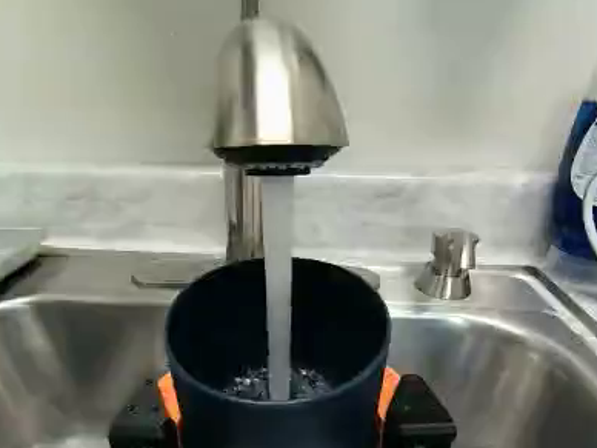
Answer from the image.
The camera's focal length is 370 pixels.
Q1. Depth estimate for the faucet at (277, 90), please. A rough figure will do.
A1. approximately 5 in

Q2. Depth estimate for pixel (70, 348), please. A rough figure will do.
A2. approximately 14 in

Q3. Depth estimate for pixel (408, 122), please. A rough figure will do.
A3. approximately 17 in

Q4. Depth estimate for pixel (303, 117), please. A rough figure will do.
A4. approximately 5 in

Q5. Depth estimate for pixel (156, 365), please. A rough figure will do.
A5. approximately 14 in

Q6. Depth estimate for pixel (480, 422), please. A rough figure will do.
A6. approximately 13 in

